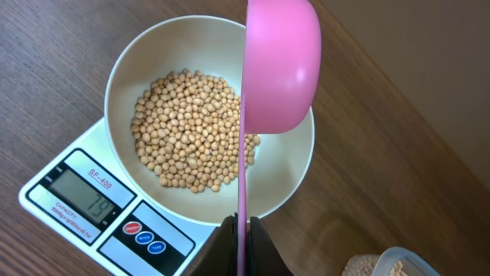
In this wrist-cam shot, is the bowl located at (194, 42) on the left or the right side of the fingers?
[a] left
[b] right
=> [a] left
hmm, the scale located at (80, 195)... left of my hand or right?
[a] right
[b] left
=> [b] left
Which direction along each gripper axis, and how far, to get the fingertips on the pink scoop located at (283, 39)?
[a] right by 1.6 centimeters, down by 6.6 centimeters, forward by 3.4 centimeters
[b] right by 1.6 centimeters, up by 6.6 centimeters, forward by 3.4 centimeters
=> [b] right by 1.6 centimeters, up by 6.6 centimeters, forward by 3.4 centimeters
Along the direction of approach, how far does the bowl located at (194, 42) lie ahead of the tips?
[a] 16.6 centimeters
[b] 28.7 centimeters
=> [a] 16.6 centimeters
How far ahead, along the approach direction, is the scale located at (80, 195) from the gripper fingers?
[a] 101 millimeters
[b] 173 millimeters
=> [a] 101 millimeters
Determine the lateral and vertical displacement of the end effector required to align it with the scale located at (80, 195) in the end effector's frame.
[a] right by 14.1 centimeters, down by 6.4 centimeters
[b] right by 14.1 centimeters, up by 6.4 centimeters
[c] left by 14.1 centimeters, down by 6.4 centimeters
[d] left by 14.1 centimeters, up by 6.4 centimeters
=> [c] left by 14.1 centimeters, down by 6.4 centimeters
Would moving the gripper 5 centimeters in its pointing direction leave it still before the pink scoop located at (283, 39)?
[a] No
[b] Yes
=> [a] No
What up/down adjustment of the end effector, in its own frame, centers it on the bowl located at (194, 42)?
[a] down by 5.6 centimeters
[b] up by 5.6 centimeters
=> [b] up by 5.6 centimeters
